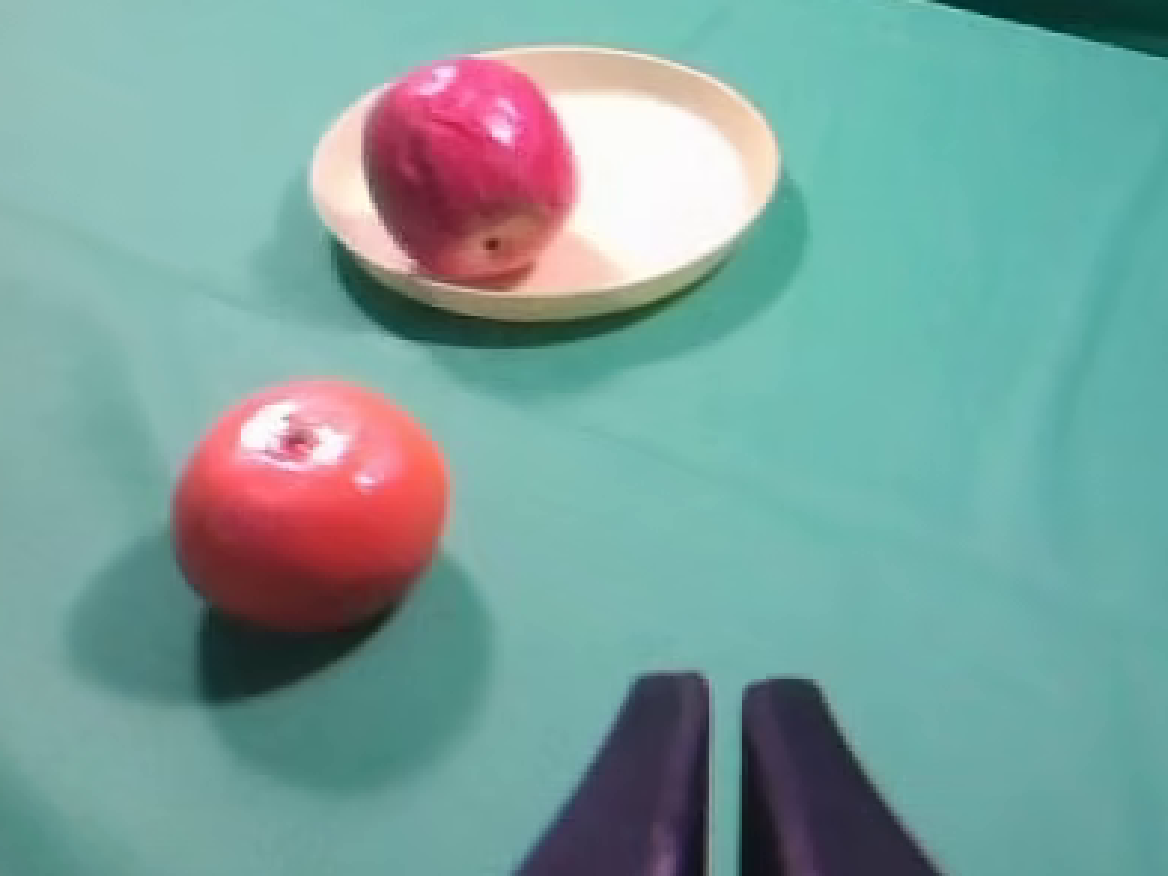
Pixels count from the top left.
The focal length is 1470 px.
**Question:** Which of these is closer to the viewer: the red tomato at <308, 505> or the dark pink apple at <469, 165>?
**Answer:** The red tomato.

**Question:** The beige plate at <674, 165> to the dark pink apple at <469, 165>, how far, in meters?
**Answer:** About 0.127 meters.

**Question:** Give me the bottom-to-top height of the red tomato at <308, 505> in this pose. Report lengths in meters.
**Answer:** About 0.061 meters.

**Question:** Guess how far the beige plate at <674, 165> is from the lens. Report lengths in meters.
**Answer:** About 0.616 meters.

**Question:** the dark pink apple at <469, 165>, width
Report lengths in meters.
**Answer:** About 0.073 meters.

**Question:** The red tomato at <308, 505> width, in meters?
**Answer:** About 0.072 meters.

